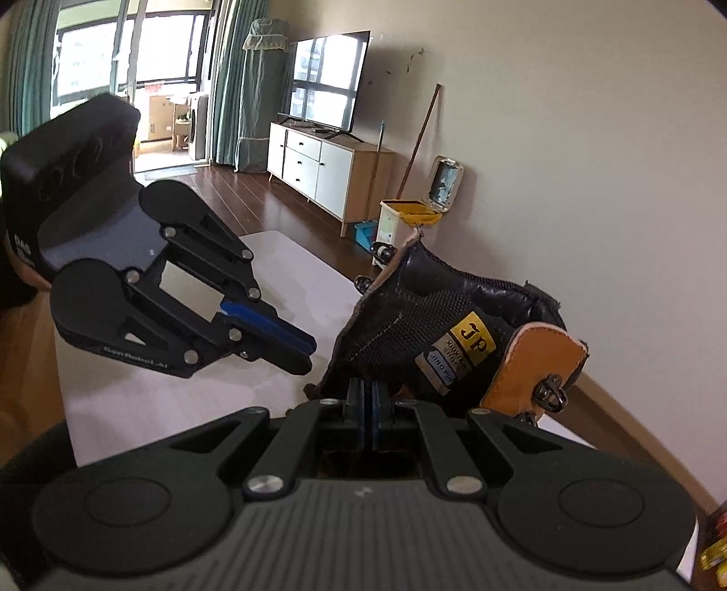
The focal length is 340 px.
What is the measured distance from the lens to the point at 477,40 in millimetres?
1194

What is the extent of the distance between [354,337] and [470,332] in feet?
0.187

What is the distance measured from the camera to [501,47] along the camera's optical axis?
3.652 ft

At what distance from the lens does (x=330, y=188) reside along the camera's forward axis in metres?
2.037

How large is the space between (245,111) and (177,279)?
3.082 metres

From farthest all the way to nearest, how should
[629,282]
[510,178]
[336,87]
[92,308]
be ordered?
1. [336,87]
2. [510,178]
3. [629,282]
4. [92,308]

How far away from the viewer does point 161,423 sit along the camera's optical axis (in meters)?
0.227

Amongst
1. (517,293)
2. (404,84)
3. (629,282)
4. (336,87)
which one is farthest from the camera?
(336,87)

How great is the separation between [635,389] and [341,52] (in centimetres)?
259.1

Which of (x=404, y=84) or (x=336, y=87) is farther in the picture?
(x=336, y=87)

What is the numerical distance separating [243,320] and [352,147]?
190.8cm

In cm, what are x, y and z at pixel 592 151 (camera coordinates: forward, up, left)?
(98.7, 62.5, -89.0)

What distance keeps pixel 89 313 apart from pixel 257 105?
3.259m

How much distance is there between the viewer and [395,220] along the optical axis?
1589 mm

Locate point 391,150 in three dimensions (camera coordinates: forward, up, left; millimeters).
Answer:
(1883, 978, -156)

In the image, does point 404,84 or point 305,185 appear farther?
point 305,185

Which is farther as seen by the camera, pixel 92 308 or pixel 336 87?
pixel 336 87

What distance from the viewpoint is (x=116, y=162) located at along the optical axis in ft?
0.457

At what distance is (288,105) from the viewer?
2582mm

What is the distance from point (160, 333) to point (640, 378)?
4.964 feet

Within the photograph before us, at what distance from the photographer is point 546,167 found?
3.868 ft

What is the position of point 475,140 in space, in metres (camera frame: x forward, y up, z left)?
(1.429, 0.832, -0.533)

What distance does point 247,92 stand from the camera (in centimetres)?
253.3
